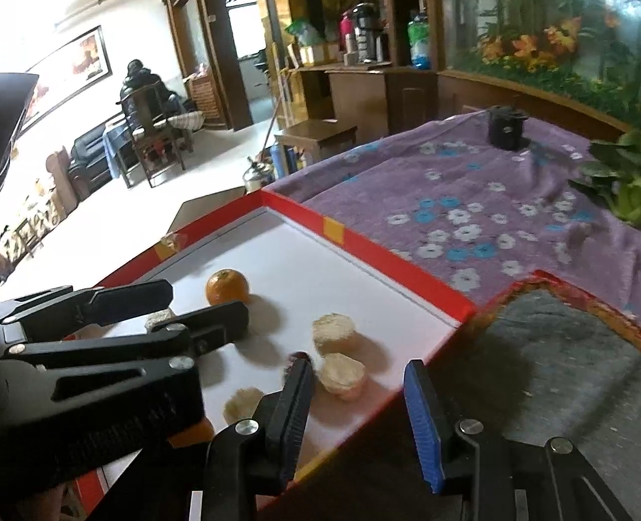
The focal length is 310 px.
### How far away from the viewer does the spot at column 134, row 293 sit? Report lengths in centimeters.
About 14.8 centimeters.

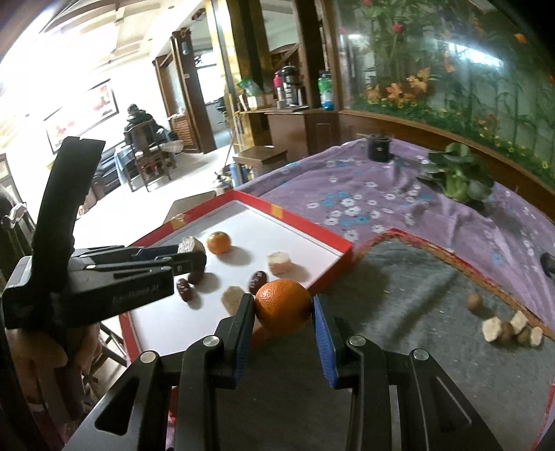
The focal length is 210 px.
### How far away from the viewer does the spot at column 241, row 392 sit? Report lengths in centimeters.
About 15.5 centimeters.

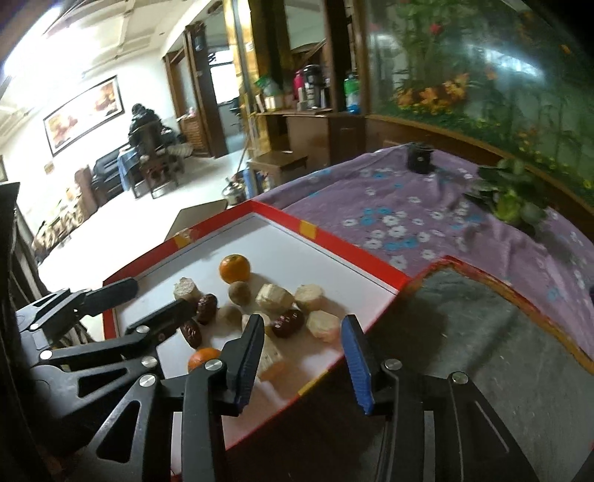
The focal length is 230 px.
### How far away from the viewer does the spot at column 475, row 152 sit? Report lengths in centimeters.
About 83.1 centimeters.

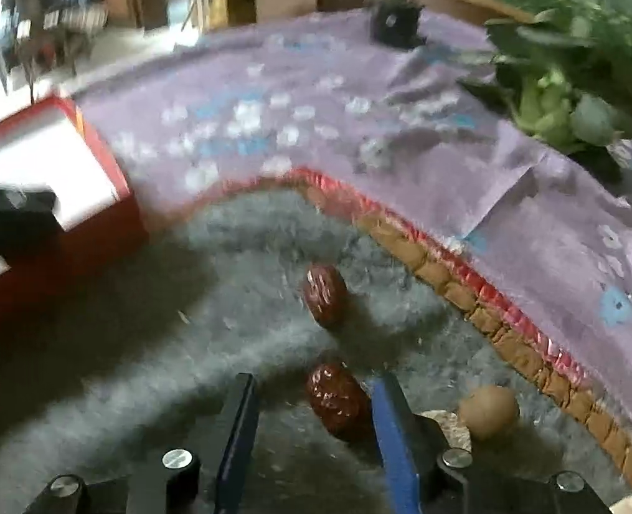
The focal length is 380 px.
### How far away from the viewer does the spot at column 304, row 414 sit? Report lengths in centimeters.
About 12.9 centimeters.

